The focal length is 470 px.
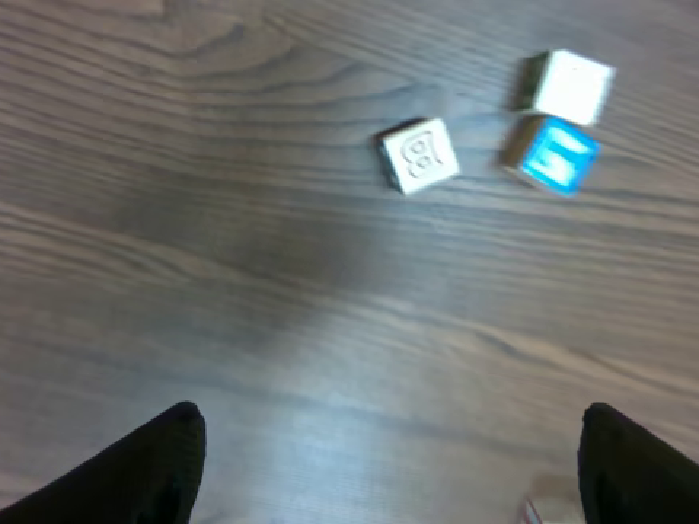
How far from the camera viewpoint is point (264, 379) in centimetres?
28.6

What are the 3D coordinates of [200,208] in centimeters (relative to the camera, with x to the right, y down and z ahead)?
(-8.0, -2.9, 26.2)

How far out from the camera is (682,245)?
27.4 centimetres

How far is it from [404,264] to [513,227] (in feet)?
0.22

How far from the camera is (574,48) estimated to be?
247 millimetres

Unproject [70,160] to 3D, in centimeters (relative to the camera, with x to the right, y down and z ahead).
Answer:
(-14.3, -5.2, 25.4)

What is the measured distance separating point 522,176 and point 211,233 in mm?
171

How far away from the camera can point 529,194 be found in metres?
0.27

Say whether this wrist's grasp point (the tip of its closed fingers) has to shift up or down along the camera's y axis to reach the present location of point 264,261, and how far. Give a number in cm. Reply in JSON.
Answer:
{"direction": "up", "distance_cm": 3.4}

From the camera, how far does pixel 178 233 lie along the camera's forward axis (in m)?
0.27

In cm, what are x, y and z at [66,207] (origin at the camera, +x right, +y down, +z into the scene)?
(-14.9, -2.9, 26.0)

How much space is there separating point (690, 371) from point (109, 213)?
1.207 ft

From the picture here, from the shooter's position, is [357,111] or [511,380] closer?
[357,111]

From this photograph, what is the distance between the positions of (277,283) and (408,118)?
0.12 m

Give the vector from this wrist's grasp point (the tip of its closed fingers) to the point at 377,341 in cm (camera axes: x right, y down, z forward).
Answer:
(1.1, 1.3, 18.8)

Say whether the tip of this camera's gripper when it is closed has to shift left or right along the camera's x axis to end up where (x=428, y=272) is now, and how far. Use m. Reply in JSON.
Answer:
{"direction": "right", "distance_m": 0.040}

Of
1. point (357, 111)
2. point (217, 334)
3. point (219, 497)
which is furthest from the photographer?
point (219, 497)

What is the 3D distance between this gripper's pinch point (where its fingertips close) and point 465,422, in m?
0.22

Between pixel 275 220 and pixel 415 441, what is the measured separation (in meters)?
0.16

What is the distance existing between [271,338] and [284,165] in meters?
0.10

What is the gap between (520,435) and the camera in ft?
0.99

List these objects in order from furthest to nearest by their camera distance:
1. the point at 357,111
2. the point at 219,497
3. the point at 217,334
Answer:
the point at 219,497 > the point at 217,334 > the point at 357,111

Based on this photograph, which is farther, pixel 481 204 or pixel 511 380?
pixel 511 380

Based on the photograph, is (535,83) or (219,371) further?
(219,371)

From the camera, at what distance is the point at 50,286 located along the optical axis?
269 mm

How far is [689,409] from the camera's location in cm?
30.1

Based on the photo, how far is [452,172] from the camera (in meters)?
0.23
